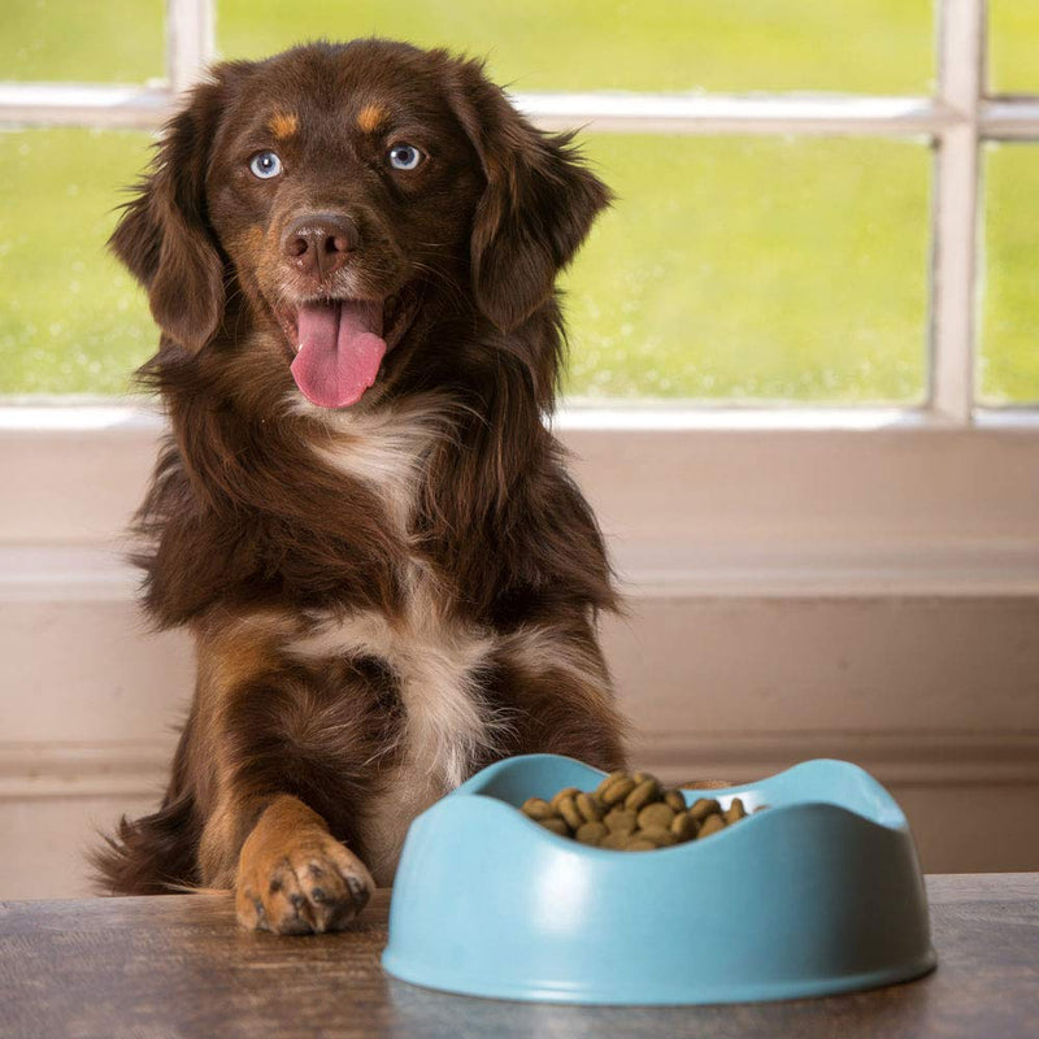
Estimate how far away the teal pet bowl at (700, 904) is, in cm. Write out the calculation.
Edge pixels: (394, 876), (924, 887)
Real span ≈ 19.8 cm
Span in pixels = √((924 - 394)² + (887 - 876)²) = 530 px
Focal length ≈ 3400 px
Distance from the camera = focal length × real span / span in pixels = 3400 × 19.8 / 530 = 127.0 cm
